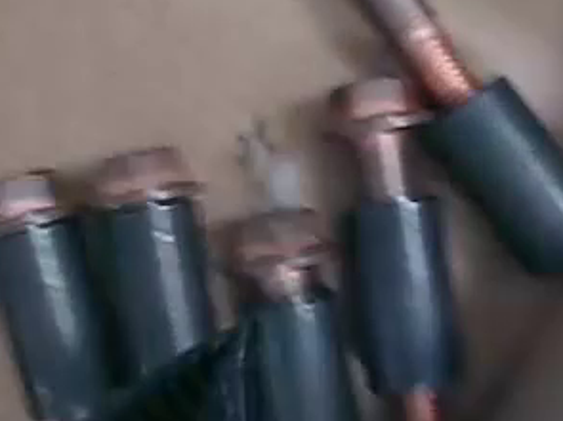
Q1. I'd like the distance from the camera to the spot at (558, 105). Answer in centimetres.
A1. Approx. 18.7 centimetres

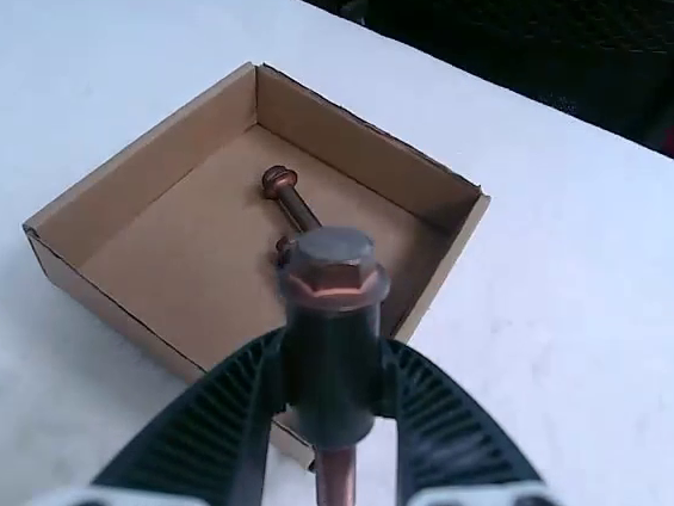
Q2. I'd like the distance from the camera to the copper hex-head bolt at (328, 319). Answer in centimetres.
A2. Approx. 11.0 centimetres

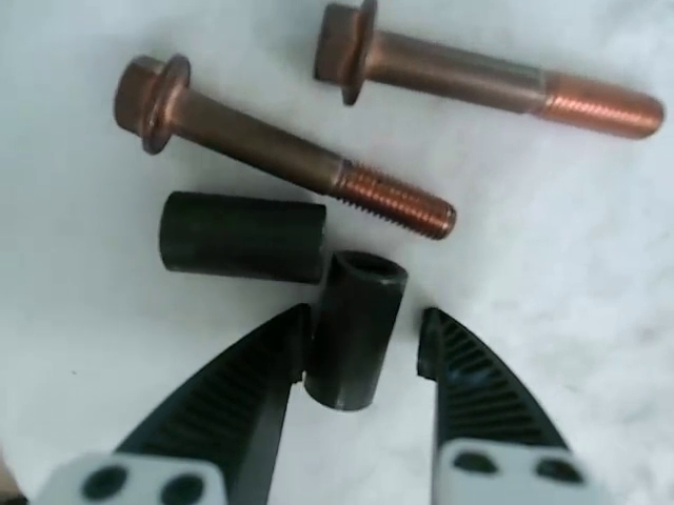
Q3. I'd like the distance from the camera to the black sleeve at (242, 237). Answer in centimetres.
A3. Approx. 10.1 centimetres

